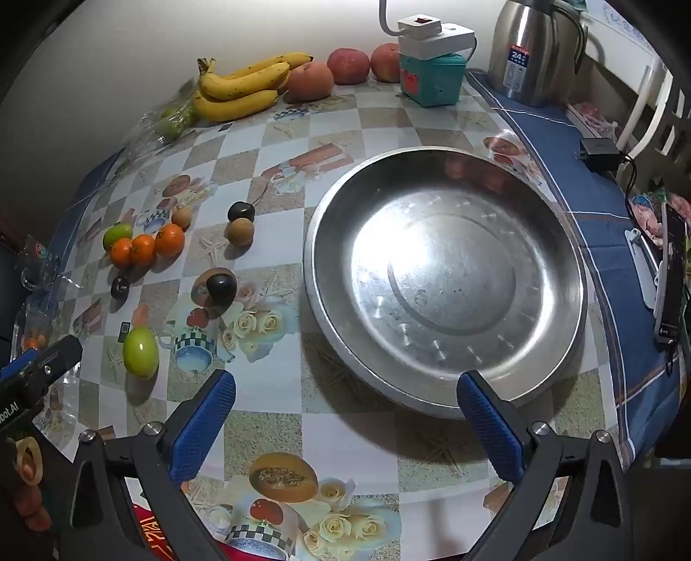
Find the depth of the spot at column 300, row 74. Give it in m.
Roughly 0.289 metres from the viewpoint.

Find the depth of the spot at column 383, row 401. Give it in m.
Roughly 0.175 metres from the viewpoint.

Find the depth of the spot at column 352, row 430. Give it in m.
Roughly 0.170 metres from the viewpoint.

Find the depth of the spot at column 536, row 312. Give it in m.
Roughly 0.181 metres from the viewpoint.

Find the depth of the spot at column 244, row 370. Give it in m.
Roughly 0.196 metres from the viewpoint.

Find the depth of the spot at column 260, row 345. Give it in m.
Roughly 0.202 metres from the viewpoint.

